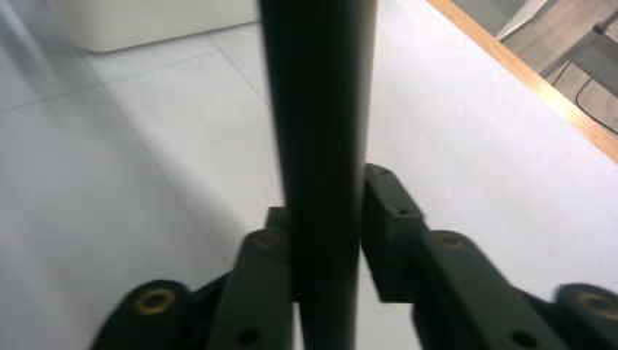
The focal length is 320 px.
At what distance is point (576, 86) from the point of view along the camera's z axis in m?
1.679

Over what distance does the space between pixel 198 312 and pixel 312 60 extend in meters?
0.052

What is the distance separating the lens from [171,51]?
242mm

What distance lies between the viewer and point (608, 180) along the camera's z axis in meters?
0.322

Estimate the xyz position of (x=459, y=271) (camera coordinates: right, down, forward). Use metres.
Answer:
(0.030, 0.019, 0.062)

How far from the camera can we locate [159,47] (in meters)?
0.240

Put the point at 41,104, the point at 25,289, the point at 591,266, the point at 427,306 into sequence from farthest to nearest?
the point at 591,266 → the point at 41,104 → the point at 25,289 → the point at 427,306

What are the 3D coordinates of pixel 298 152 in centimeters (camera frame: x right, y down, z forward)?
(-0.2, -0.4, 5.9)

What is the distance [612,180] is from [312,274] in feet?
1.317

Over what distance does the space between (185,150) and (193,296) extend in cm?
15.8

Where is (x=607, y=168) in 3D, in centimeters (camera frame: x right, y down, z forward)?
(31.6, -0.6, 33.3)

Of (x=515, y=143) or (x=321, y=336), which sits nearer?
(x=321, y=336)

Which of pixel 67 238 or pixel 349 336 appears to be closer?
pixel 349 336

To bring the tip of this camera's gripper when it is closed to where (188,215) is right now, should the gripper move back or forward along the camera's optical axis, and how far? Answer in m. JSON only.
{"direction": "forward", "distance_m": 0.073}

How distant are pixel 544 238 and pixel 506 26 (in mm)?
1612

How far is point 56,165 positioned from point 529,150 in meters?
0.385

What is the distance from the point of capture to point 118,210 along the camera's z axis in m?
0.175

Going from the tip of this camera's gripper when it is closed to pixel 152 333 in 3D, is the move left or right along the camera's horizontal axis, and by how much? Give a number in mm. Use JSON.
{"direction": "left", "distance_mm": 34}

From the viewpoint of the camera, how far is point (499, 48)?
1.475 feet

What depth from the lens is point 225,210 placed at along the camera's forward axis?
19.2 centimetres

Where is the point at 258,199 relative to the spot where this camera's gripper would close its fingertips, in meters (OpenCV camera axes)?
(-0.041, 0.009, 0.090)

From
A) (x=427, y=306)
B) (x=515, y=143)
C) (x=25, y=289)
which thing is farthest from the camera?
(x=515, y=143)

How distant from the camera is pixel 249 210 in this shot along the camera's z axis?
0.647 feet

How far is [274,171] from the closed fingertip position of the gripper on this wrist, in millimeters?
108

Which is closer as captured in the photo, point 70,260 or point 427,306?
point 427,306

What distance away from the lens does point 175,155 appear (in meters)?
0.201

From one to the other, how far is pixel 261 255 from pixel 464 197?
0.752ft
